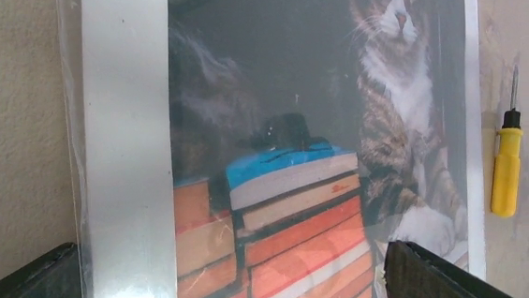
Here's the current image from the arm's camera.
the screwdriver horizontal side vs hand	Right.
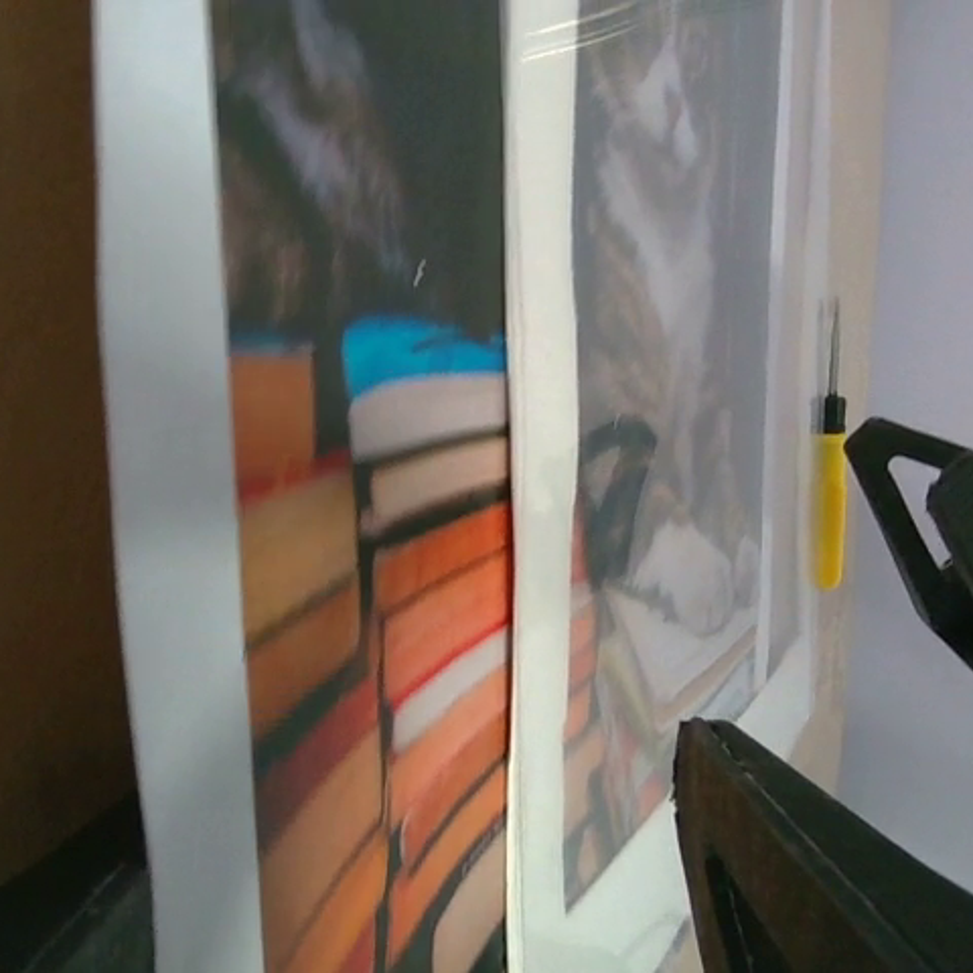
the screwdriver horizontal side vs hand	Right.
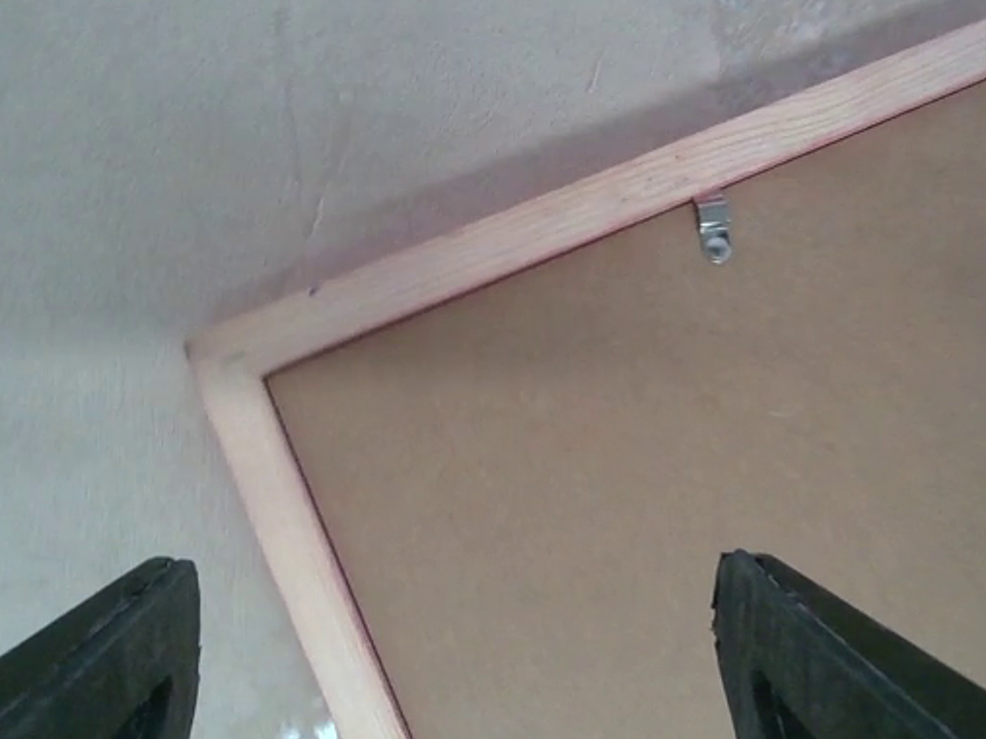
the brown backing board at (535, 459) horizontal side vs hand	Right.
